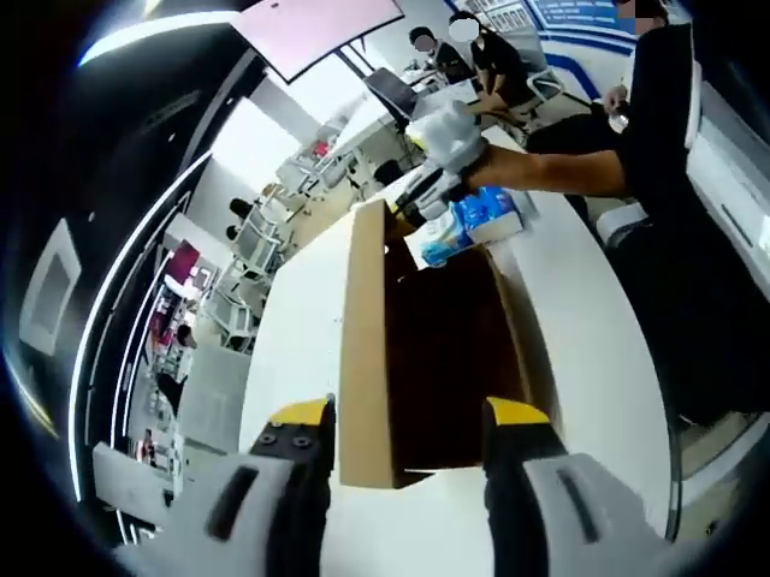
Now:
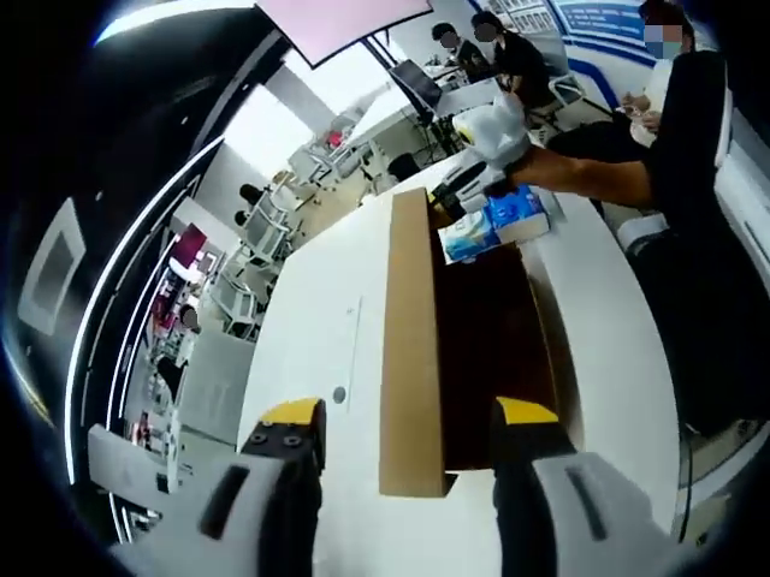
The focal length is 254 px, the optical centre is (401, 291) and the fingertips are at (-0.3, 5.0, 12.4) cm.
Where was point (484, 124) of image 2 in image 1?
[434, 132]
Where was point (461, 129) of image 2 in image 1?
[414, 138]
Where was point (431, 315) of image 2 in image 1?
[379, 319]
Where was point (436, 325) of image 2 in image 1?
[383, 328]
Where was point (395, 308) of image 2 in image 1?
[350, 314]
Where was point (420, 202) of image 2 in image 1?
[378, 213]
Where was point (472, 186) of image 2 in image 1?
[430, 194]
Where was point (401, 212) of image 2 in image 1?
[361, 224]
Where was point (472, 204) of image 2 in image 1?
[431, 211]
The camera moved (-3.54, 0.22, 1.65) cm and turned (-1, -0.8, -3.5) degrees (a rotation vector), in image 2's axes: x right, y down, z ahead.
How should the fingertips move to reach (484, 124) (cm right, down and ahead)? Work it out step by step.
Same point in image 1: (434, 132)
Lens distortion: too large to triangulate
Depth ≈ 21.1 cm
Right of the camera ≈ 8.5 cm
Down from the camera ≈ -17.3 cm
From the fingertips = (right, down, depth) − fingertips = (8.5, -17.3, 21.1) − (-0.3, 5.0, 12.4) = (8.8, -22.3, 8.7) cm
If I closed now, would that point be between the fingertips? no
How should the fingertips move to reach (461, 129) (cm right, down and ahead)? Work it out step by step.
Same point in image 1: (414, 138)
Lens distortion: too large to triangulate
Depth ≈ 23.1 cm
Right of the camera ≈ 6.5 cm
Down from the camera ≈ -17.7 cm
From the fingertips = (right, down, depth) − fingertips = (6.5, -17.7, 23.1) − (-0.3, 5.0, 12.4) = (6.8, -22.7, 10.7) cm
If I closed now, would that point be between the fingertips? no
